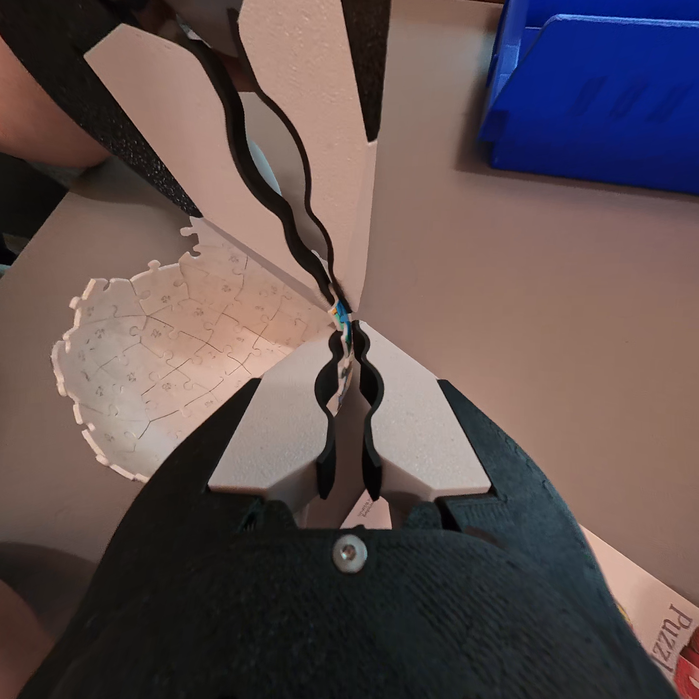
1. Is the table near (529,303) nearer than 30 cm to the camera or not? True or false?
true
